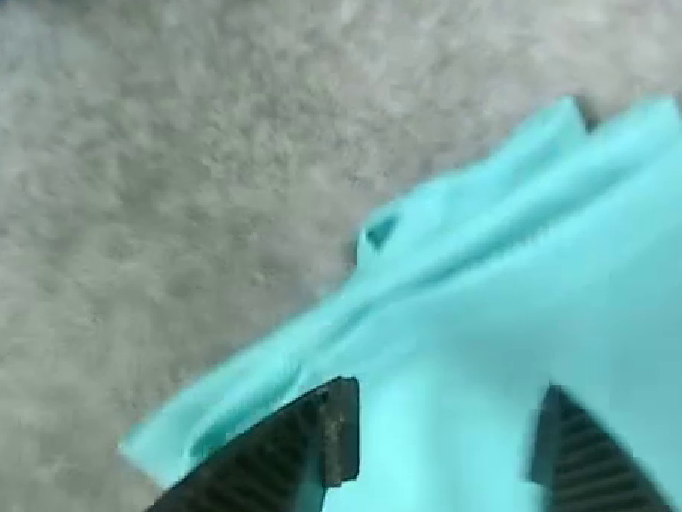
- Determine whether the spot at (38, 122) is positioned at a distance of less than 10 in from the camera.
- yes
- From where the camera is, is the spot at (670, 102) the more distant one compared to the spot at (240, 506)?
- yes
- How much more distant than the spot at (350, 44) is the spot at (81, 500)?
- about 1.8 in
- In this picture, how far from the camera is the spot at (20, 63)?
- about 6.4 in
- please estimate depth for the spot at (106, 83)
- about 6.4 in
